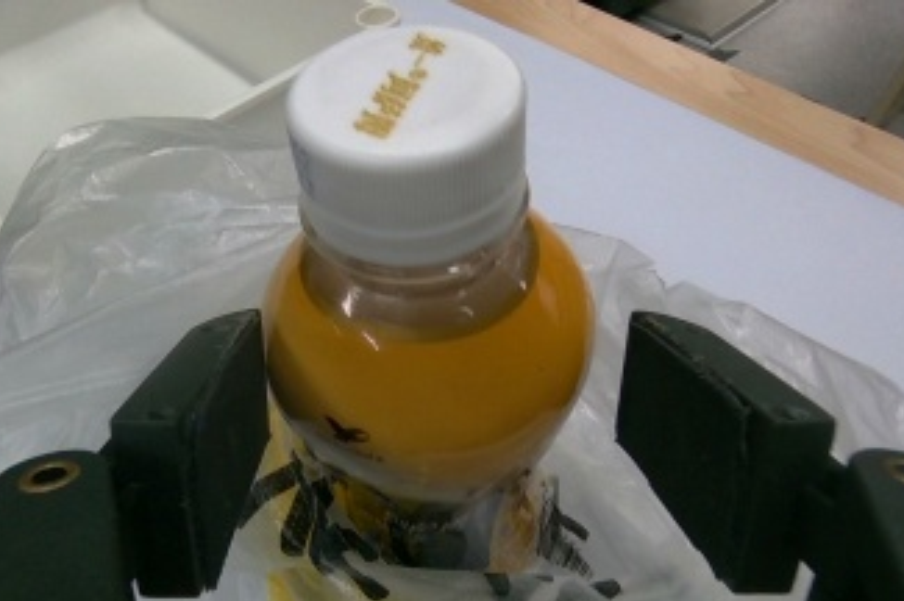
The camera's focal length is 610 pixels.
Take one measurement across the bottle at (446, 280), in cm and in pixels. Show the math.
True size: about 4.5 cm
Edge pixels: (269, 335), (562, 245)
Size in pixels = sqrt((562 - 269)^2 + (335 - 245)^2) = 307 px
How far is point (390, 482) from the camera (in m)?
0.107
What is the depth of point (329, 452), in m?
0.090
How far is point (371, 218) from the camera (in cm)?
6.6
